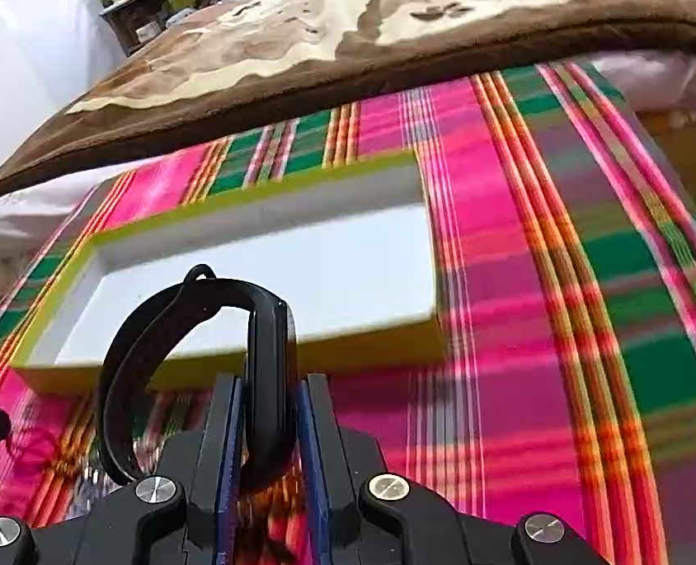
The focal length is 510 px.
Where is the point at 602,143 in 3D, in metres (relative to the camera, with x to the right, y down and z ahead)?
(0.182, -0.093, 0.316)

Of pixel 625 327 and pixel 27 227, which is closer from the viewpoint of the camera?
pixel 625 327

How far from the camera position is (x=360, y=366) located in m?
0.242

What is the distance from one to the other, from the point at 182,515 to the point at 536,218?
267mm

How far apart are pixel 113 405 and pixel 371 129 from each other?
36.2 cm

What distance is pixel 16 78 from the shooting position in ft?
5.178

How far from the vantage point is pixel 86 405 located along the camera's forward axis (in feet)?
0.931

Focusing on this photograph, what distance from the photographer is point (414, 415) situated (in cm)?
22.2

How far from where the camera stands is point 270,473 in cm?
10.6

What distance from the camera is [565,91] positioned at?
0.378 metres

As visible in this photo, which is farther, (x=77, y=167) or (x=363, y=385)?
(x=77, y=167)

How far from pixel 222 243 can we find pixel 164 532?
1.042 ft

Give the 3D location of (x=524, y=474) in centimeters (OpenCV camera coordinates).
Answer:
(7.2, 7.6, 18.5)

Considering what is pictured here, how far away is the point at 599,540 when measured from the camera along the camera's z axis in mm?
153

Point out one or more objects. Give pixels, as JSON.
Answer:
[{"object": "black band", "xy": [187, 337]}]

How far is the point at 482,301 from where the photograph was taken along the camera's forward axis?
0.257 m

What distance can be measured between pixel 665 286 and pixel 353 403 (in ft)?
0.554

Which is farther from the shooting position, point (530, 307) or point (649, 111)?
point (649, 111)
